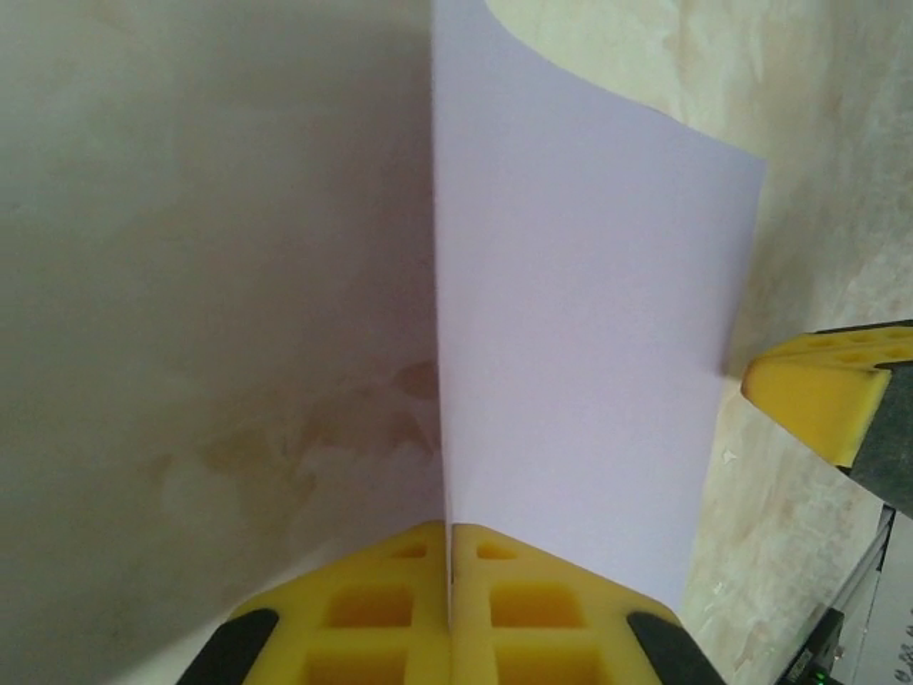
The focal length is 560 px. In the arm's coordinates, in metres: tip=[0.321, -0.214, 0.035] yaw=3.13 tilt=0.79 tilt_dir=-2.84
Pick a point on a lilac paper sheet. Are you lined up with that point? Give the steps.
Lilac paper sheet: pixel (597, 220)
Going straight down, the gripper lands at: (377, 506)
Error right in the image ~ 0.065 m
Error up in the image ~ 0.053 m
Image right, in the arm's axes = (cos(yaw), sin(yaw)) = (cos(3.13), sin(3.13)) = (-1.000, 0.012)
Image up, in the arm's axes = (-sin(yaw), cos(yaw)) = (-0.012, -1.000)
Move = error right * image right + error up * image up = 0.065 * (-1.000, 0.012) + 0.053 * (-0.012, -1.000) = (-0.066, -0.052) m
Target = tip + move = (0.321, -0.214) + (-0.066, -0.052) = (0.255, -0.266) m
Distance to move = sqrt((-0.066)**2 + (-0.052)**2) = 0.084 m
Lined up (within 0.02 m)? 0.084 >= 0.02, so no
